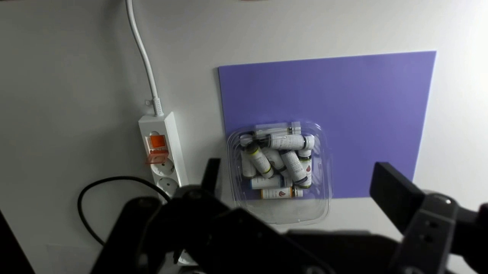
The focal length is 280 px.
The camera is 442 mm above the table.
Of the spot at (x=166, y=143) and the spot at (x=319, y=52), the spot at (x=319, y=52) is lower.
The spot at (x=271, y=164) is 19 mm above the table.
